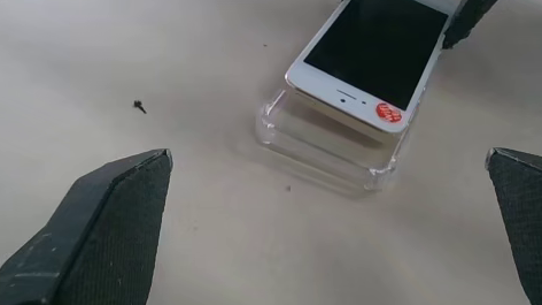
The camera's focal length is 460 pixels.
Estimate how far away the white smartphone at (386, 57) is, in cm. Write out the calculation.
Real size ≈ 5.4 cm
Edge pixels: (325, 23), (426, 80)
Size in the image = sqrt((426 - 325)^2 + (80 - 23)^2) = 116 px
Distance from the camera = focal length * real size / size in the image = 460 * 5.4 / 116 = 21.4 cm
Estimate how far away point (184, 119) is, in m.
0.178
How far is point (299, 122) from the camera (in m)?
0.184
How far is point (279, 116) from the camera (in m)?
0.185
